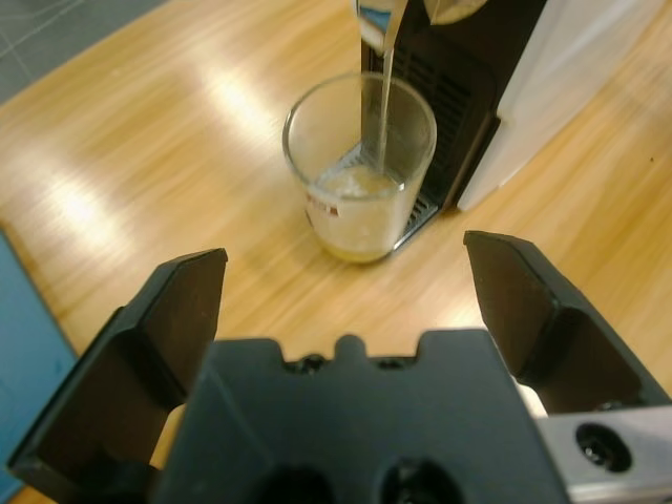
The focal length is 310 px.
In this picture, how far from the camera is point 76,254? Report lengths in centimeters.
25.2 centimeters
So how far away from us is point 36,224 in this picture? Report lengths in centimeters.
26.2 centimeters
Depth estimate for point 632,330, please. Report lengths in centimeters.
21.4 centimeters
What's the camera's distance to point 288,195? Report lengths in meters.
0.263 meters
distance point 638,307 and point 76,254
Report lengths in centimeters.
43.3 centimeters
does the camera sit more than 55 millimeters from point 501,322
Yep
